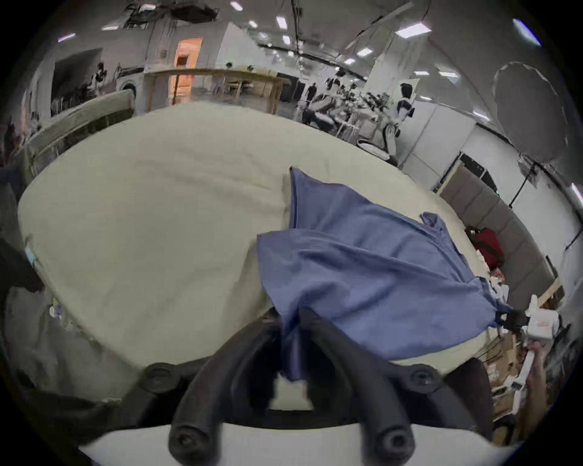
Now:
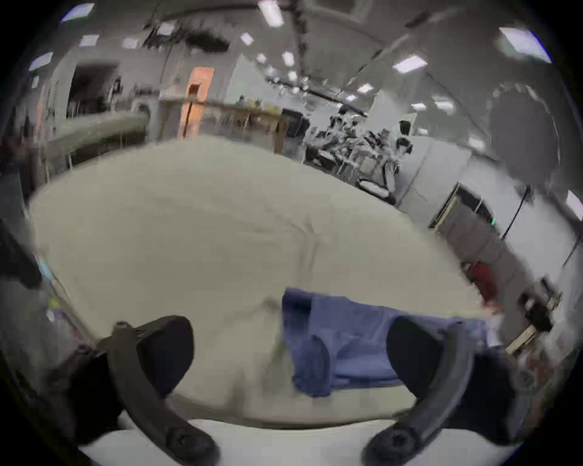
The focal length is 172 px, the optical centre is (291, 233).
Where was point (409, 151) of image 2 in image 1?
[410, 114]
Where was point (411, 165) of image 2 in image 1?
[413, 130]
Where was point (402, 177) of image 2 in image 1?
[403, 141]
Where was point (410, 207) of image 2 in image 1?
[412, 171]
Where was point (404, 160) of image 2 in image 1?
[405, 124]
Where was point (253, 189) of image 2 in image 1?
[234, 141]
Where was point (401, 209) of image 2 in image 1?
[403, 171]
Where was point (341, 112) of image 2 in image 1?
[338, 74]
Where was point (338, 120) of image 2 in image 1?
[336, 83]
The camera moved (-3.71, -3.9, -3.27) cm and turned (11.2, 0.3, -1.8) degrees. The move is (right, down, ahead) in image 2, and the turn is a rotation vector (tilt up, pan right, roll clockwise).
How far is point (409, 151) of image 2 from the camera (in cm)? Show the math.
Same point in image 1: (410, 114)
Lens distortion: too large to triangulate
Depth by eye ≈ 205.6 cm
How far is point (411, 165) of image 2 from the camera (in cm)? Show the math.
Same point in image 1: (413, 130)
Lens distortion: too large to triangulate
Depth by eye ≈ 299.3 cm
